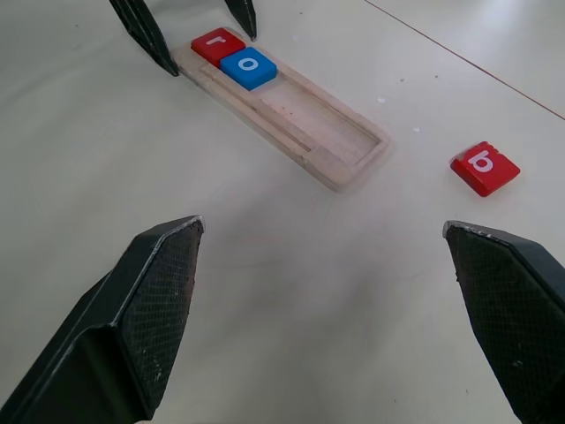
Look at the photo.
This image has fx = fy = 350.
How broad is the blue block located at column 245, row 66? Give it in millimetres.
32
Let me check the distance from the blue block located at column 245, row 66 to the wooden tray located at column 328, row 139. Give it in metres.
0.080
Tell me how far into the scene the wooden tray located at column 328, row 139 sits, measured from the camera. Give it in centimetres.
21.9
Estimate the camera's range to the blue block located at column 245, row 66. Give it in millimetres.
240
